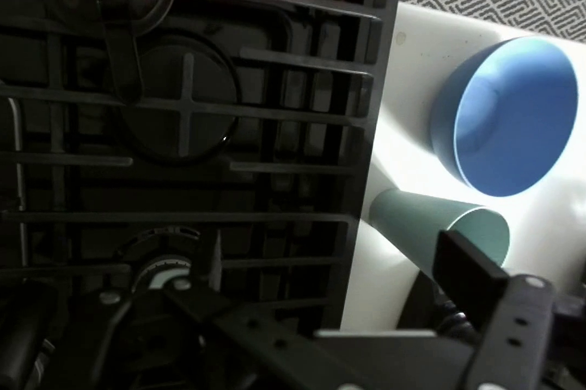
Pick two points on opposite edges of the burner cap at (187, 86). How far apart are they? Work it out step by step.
Actual size: about 13.2 cm
Opposite edges: (158, 164), (206, 39)
Size in pixels = sqrt((206 - 158)^2 + (164 - 39)^2) = 134 px
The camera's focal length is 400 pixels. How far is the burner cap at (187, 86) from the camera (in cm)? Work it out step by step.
Depth = focal length * actual size / size in pixels = 400 * 13.2 / 134 = 39.4 cm
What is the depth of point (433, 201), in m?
0.420
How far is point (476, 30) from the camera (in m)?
0.461
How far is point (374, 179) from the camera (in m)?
0.477
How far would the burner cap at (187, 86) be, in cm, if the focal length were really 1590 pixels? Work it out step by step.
Depth = focal length * actual size / size in pixels = 1590 * 13.2 / 134 = 156.6 cm
